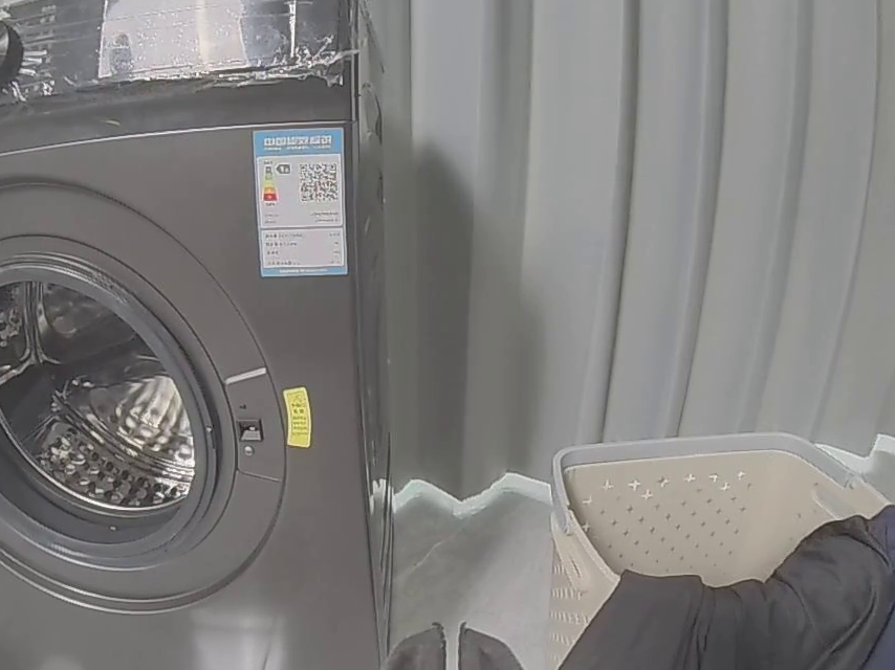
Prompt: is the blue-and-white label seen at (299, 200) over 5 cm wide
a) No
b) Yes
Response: b

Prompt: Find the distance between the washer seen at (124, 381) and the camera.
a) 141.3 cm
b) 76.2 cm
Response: b

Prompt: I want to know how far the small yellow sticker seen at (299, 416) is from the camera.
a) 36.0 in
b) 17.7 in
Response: b

